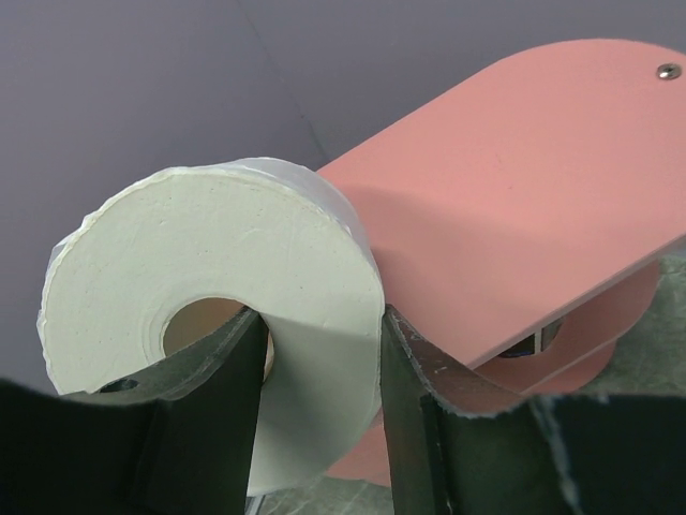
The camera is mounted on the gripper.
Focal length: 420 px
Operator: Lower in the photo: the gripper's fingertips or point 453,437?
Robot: Point 453,437.
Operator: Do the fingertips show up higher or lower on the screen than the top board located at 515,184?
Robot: Lower.
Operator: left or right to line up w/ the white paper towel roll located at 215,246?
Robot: Left.
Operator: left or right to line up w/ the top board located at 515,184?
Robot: Right.
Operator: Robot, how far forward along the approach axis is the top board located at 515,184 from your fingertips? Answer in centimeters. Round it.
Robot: Approximately 12 centimeters.
